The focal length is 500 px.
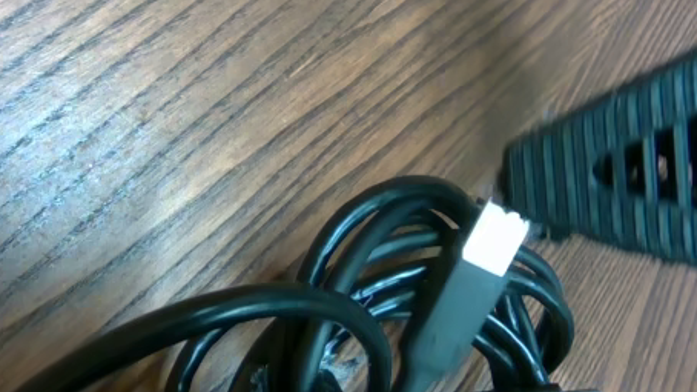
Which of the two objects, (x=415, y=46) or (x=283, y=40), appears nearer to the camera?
(x=283, y=40)

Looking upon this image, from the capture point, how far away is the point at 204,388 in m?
0.12

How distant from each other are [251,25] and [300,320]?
9.1 cm

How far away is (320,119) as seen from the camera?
0.15 metres

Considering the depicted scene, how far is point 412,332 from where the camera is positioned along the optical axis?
114mm

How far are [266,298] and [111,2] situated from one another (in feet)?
0.30

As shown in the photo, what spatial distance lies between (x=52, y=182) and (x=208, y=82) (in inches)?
1.86

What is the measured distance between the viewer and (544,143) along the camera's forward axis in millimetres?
102

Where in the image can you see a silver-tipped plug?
[493, 234]

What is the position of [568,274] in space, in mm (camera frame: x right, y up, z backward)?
(85, -31, -203)

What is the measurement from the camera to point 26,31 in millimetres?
110

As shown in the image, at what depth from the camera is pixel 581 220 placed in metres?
0.10

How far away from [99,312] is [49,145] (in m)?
0.04

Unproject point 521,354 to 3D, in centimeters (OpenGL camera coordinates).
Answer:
(4.2, -3.9, -12.5)

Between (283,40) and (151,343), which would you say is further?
(283,40)

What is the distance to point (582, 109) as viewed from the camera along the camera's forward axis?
0.10 m

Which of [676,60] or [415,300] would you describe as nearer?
[676,60]

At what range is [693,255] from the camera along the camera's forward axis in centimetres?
9.4
